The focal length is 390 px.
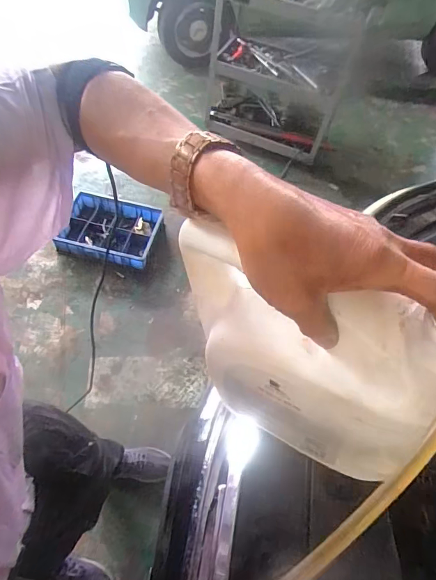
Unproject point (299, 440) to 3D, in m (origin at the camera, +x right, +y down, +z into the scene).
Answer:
(0.082, 0.151, 0.390)

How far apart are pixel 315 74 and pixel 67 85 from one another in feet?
6.686

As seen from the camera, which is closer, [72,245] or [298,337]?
[298,337]

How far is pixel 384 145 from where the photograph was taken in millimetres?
2586

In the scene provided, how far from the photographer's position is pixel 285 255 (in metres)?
0.209

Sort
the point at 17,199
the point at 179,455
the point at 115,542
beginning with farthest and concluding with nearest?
the point at 179,455
the point at 115,542
the point at 17,199

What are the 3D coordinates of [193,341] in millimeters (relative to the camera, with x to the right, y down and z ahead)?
(-97, 209, 1567)

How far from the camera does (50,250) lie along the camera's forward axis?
66.92 inches

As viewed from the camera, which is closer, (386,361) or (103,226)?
(386,361)

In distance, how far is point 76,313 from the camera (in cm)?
159.6

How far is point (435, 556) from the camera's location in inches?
22.41

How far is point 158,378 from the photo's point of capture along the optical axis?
1.467 meters

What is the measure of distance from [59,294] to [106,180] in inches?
24.33

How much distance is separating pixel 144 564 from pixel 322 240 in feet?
4.101

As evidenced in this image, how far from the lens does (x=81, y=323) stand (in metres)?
1.572

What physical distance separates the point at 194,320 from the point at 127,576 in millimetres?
864

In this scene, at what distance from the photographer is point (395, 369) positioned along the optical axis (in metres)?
0.241

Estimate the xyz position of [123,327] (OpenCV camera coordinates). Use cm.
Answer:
(-38.3, 15.4, 158.1)

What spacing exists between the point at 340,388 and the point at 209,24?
8.197 ft

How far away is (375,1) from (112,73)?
167.5 centimetres

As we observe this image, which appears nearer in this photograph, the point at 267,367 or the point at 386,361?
the point at 386,361

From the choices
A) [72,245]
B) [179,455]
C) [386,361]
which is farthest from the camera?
[72,245]

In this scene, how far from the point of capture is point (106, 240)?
1.736 metres
